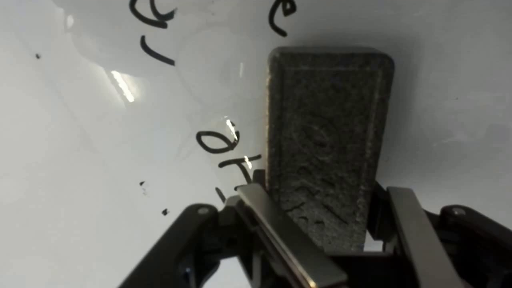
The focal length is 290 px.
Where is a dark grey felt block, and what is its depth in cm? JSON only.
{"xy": [329, 83], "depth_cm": 11.9}
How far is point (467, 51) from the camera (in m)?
0.138
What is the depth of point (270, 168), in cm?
13.5
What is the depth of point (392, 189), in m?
0.135
